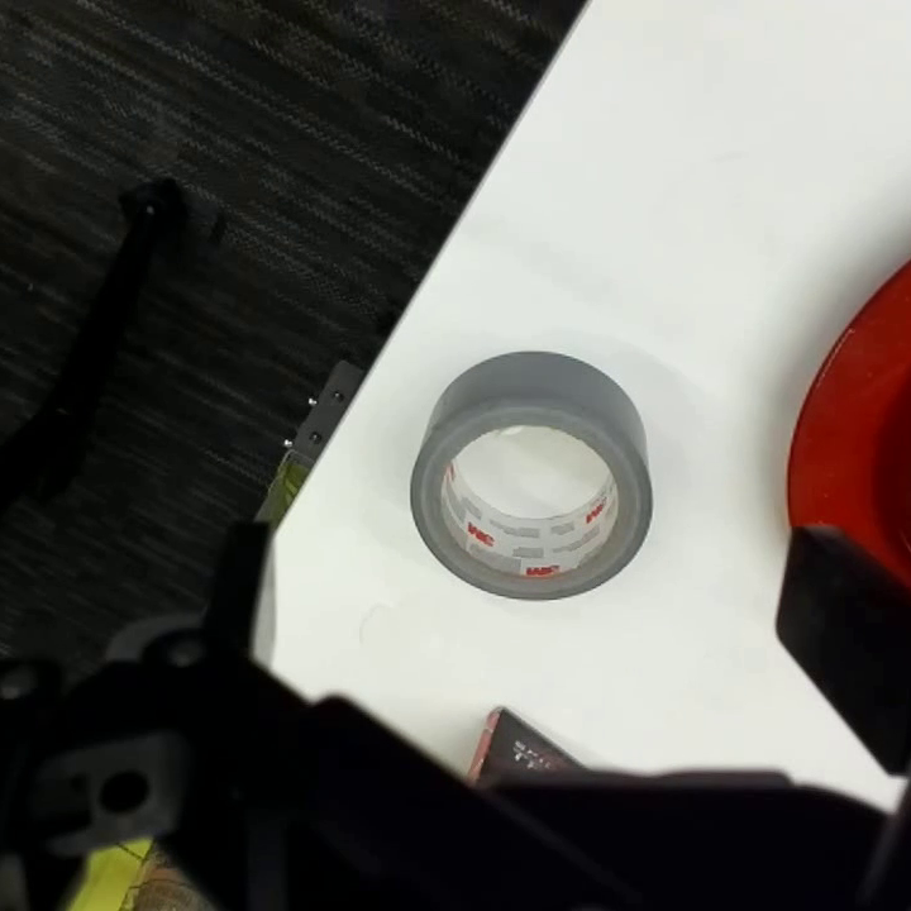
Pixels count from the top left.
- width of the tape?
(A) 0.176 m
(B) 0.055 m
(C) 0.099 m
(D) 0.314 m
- (C) 0.099 m
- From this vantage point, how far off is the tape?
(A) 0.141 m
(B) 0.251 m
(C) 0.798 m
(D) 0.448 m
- (D) 0.448 m
